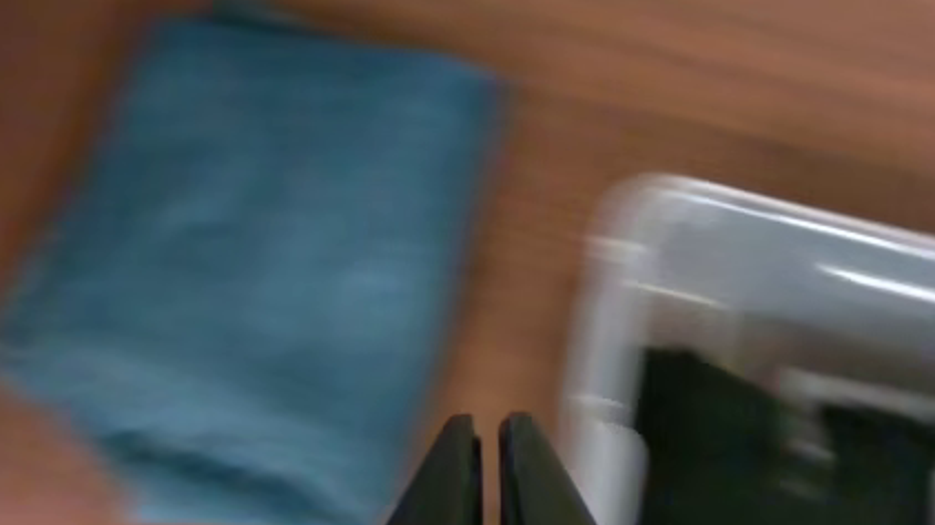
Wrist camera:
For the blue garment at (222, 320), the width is 19.3 cm.
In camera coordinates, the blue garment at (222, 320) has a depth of 33.2 cm.
